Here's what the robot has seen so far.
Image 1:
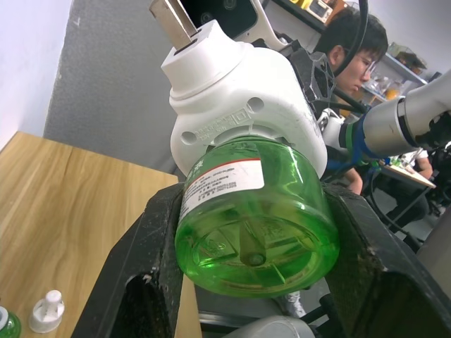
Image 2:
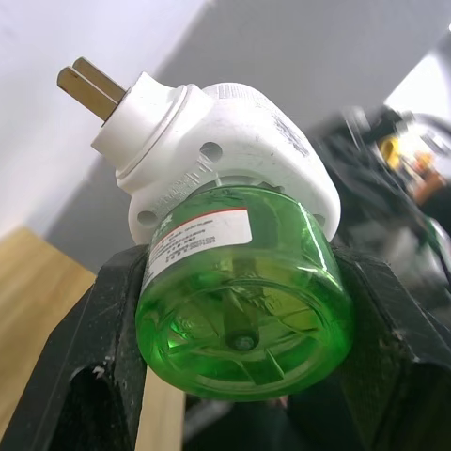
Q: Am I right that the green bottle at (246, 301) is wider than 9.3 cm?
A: no
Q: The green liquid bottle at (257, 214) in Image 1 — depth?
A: ~6.4 cm
